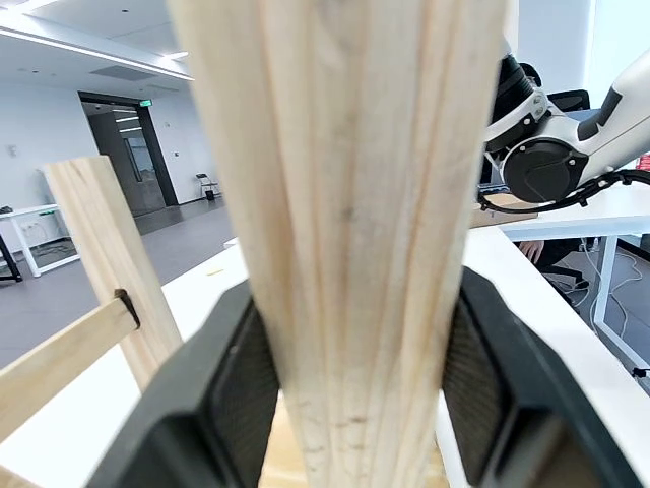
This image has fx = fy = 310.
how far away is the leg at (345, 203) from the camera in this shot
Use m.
0.056 metres
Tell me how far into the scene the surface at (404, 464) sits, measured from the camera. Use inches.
3.7 inches
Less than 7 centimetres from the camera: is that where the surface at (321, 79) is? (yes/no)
yes
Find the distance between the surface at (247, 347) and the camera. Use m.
0.063 metres
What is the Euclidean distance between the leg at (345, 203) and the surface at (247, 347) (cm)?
3.6 centimetres
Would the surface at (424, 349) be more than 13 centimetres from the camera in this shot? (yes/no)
no
